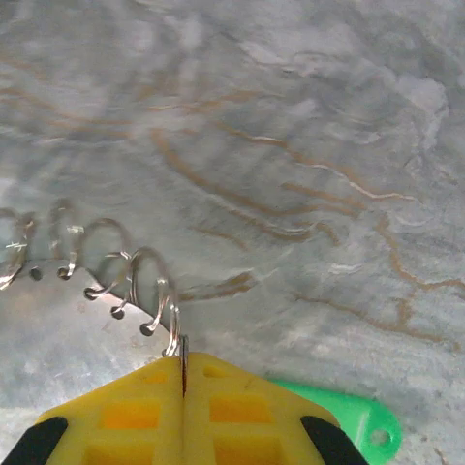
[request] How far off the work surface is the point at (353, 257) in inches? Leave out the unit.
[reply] 0.0
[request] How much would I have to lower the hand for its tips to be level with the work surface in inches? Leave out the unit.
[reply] 1.0
